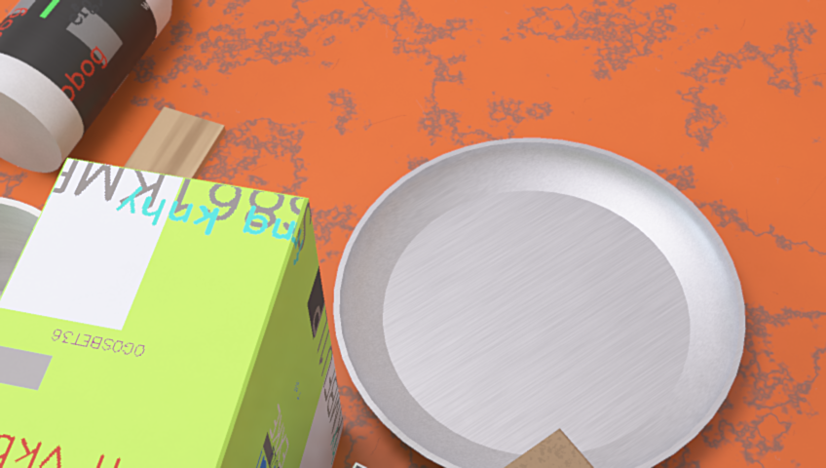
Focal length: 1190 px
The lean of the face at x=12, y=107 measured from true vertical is 0°.
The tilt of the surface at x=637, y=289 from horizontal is 0°.
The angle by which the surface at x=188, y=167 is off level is 0°.
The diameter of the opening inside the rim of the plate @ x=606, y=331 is 14cm.
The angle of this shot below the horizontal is 56°.
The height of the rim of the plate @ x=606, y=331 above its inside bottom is 1cm.
